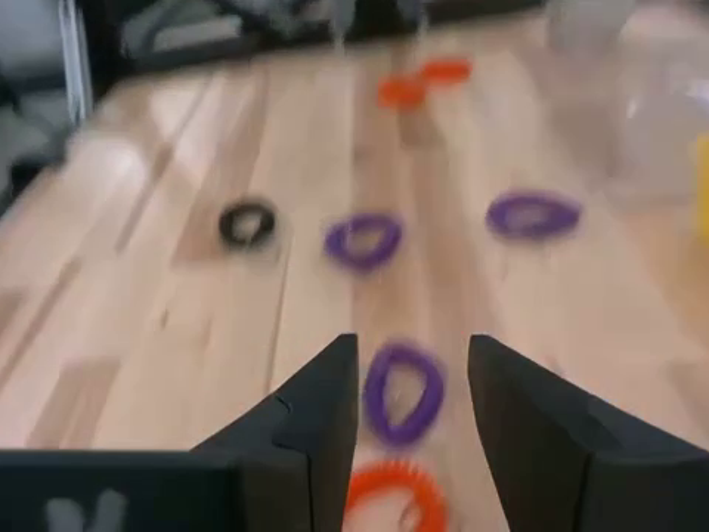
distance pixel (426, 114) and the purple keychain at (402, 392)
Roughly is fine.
0.29m

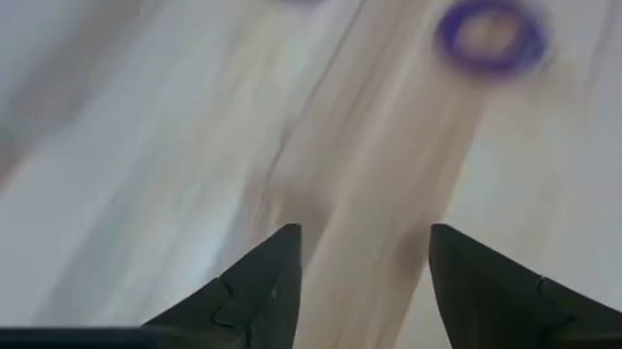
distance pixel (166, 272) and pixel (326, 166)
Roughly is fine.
0.08m

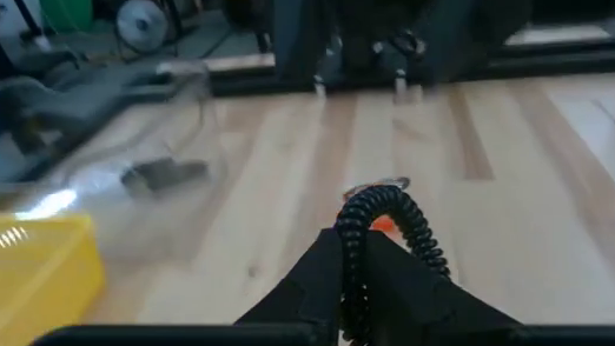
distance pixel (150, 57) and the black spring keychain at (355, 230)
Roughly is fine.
4.33m

